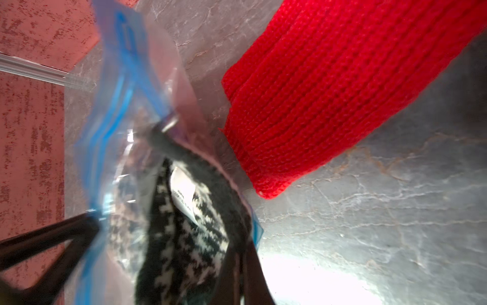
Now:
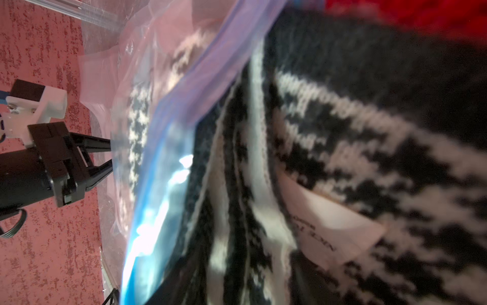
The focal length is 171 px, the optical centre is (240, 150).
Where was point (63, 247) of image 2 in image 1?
out of view
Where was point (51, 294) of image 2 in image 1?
out of view
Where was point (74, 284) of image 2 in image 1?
out of view
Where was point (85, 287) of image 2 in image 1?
out of view
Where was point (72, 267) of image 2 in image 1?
out of view
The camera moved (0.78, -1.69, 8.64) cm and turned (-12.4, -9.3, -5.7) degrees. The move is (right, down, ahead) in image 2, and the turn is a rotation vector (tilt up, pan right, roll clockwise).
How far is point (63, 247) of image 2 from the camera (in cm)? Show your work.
Match in image 1: out of view, so can't triangulate
Estimated depth ~ 54.7 cm
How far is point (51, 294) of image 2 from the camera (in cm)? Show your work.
Match in image 1: out of view, so can't triangulate
Estimated depth ~ 53.6 cm
